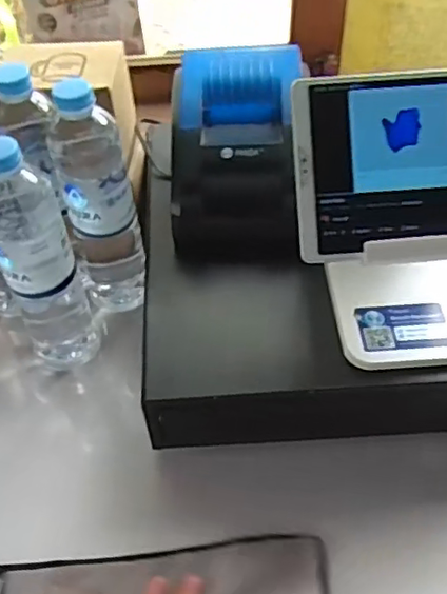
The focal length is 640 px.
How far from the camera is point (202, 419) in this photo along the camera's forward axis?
1.629 feet

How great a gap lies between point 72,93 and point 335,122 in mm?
211

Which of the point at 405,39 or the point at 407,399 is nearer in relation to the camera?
the point at 407,399

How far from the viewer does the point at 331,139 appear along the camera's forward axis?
44.3cm

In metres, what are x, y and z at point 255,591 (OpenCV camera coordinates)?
(0.025, 0.224, 0.468)

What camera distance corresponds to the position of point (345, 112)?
1.461ft

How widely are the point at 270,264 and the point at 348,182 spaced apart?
155 mm

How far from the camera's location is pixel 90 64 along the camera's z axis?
613 millimetres

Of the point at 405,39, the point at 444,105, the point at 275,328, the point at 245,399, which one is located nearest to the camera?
the point at 444,105

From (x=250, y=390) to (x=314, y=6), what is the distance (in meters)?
0.486

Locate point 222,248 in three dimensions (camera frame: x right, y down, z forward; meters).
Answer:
(-0.001, -0.043, 0.578)

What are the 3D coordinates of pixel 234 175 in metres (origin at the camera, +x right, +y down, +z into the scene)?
(0.009, -0.103, 0.558)

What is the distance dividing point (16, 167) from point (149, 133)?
261mm

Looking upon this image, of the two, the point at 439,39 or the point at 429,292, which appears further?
the point at 439,39

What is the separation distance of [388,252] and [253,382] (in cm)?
14.7

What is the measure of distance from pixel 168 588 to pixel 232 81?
43.0 centimetres

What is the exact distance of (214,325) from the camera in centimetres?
54.6

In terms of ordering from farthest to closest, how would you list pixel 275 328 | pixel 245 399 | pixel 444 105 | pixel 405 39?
pixel 405 39
pixel 275 328
pixel 245 399
pixel 444 105

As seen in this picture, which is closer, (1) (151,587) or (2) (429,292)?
(1) (151,587)

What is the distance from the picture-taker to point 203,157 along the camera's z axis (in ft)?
1.832

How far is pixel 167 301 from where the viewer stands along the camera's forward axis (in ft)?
1.843

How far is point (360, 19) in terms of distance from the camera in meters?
0.596

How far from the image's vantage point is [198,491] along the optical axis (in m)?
0.544
